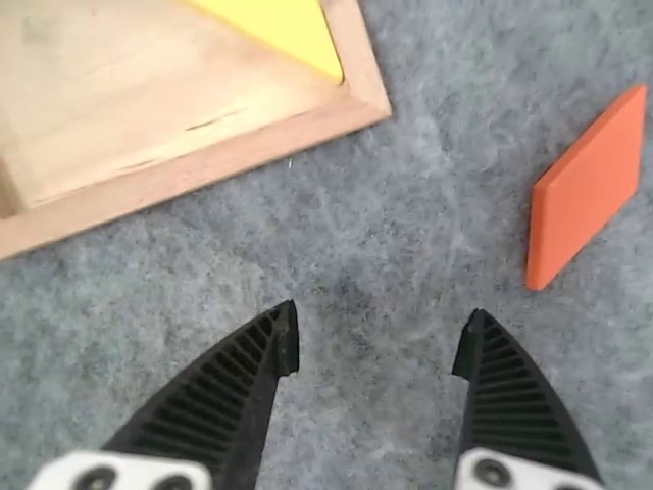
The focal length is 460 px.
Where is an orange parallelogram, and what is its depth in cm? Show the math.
Location: (588, 189)
Opposite edges: (558, 159), (615, 214)
Span in the image = √((615 - 558)² + (214 - 159)²) = 79 px
Actual span ≈ 2.8 cm
Distance = focal length × actual span / span in the image = 460 × 2.8 / 79 = 16.3 cm
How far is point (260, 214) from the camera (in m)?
0.144
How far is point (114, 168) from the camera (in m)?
0.133
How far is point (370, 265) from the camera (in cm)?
15.2
